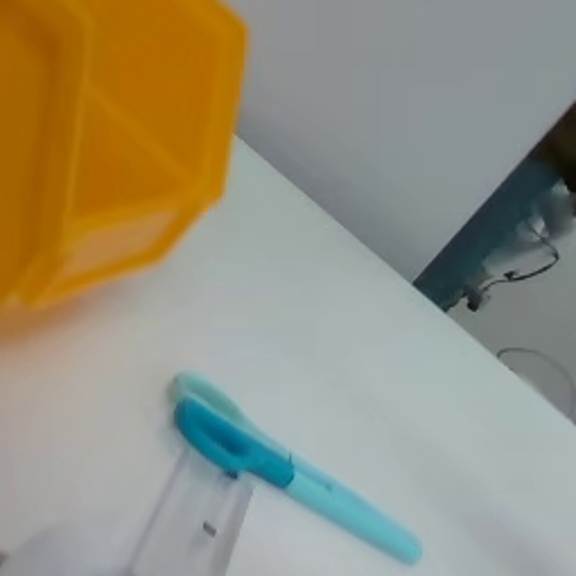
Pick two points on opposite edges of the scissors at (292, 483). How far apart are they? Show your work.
Actual size ≈ 10.8 cm
Endpoints: (170, 391), (388, 555)
Apparent size = sqrt((388 - 170)^2 + (555 - 391)^2) = 273 px
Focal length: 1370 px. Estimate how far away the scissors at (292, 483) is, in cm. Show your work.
Depth = focal length * actual size / apparent size = 1370 * 10.8 / 273 = 54.2 cm
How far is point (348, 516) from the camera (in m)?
0.535
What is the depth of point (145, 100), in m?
0.551
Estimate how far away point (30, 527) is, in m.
0.412
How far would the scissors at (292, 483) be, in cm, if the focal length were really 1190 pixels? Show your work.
Depth = focal length * actual size / apparent size = 1190 * 10.8 / 273 = 47.1 cm
